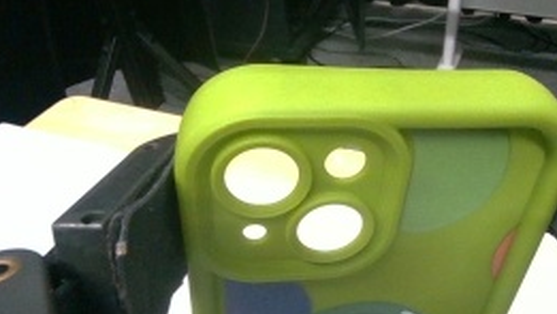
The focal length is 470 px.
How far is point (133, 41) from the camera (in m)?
1.500
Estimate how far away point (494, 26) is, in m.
1.991
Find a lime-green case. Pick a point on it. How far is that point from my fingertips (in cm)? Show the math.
Where the fingertips would meet: at (364, 160), depth ≈ 11.2 cm
Lime-green case: at (374, 180), depth ≈ 7.9 cm
Ahead = object depth - fingertip depth = 7.9 - 11.2 = -3.3 cm
Right of the fingertips ≈ -0.1 cm
Down from the fingertips ≈ 0.2 cm
Straight-line distance = √(ahead² + right² + down²) = √((-3.3)² + (-0.1)² + 0.2²) = 3.3 cm
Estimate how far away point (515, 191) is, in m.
0.085
